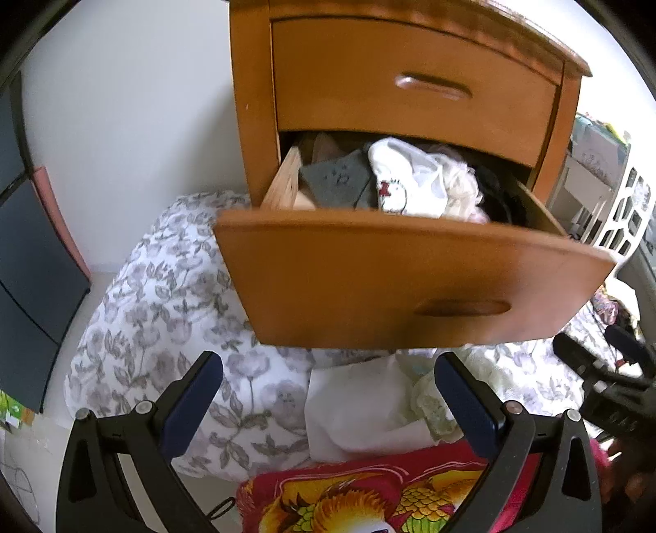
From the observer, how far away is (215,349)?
1.187 feet

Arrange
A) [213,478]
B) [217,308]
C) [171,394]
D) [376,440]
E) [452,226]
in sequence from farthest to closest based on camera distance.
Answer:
[217,308] → [213,478] → [376,440] → [452,226] → [171,394]

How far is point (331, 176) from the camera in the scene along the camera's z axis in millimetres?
303

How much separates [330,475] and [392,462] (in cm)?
4.8

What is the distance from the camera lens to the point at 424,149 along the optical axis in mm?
313

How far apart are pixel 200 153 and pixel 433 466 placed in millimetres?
858

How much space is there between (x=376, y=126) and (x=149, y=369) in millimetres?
495

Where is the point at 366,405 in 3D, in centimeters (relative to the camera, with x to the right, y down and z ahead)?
(4.3, 13.4, 24.6)

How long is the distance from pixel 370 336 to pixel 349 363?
0.492ft

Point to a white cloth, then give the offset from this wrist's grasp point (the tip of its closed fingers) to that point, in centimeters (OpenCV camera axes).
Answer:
(356, 410), offset (3.2, 10.4, 11.5)

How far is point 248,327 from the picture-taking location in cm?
39.1

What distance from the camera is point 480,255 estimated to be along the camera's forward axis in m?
0.143

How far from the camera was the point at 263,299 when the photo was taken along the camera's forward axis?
185 millimetres

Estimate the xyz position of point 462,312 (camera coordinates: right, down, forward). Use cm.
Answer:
(11.4, 2.6, 18.9)

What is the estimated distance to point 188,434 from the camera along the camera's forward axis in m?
0.067

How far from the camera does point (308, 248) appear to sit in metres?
0.146

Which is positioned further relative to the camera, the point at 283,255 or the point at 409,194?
the point at 409,194
